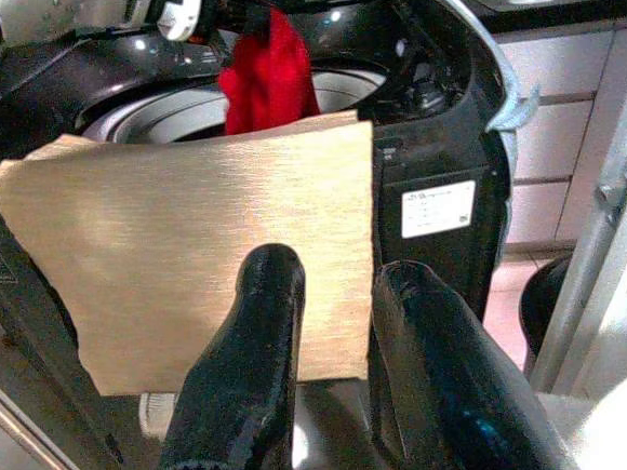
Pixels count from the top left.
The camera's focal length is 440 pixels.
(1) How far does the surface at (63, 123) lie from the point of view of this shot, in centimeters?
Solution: Roughly 59 centimeters
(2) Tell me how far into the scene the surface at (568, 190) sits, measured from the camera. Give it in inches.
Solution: Roughly 40 inches
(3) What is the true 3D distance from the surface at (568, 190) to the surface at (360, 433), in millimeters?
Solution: Roughly 729 millimeters
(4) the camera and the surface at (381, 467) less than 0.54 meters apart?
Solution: No
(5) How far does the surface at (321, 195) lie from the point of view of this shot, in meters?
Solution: Roughly 0.37 meters
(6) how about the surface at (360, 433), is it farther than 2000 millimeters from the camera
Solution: No
